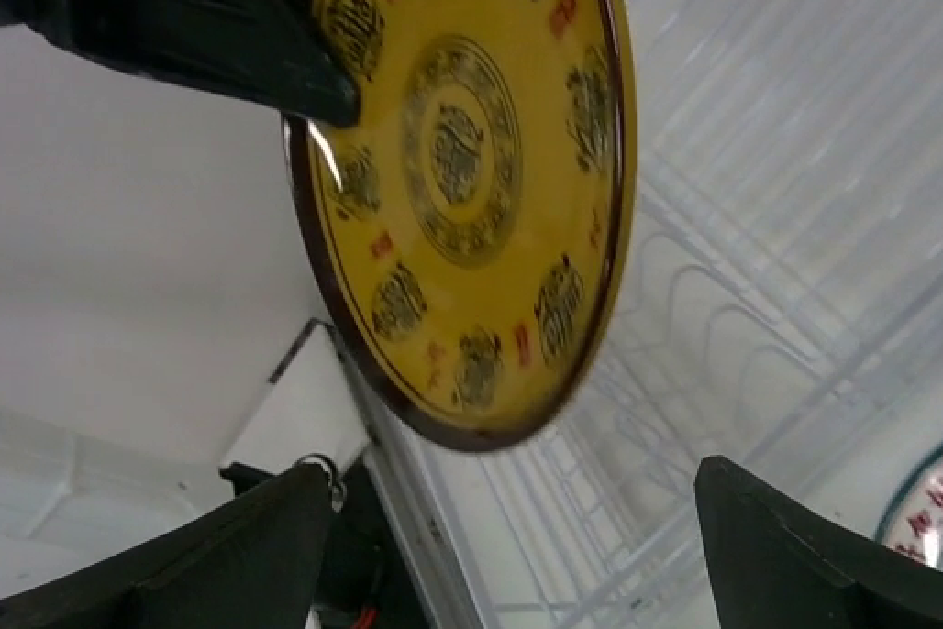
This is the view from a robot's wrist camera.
the rack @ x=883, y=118 offset from gripper (L/R) (cm) ... right 19.6
finger-to-patterned plate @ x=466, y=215 gap (cm) ... 7.7
the rack along-axis offset from the fingertips (cm) ... 28.1
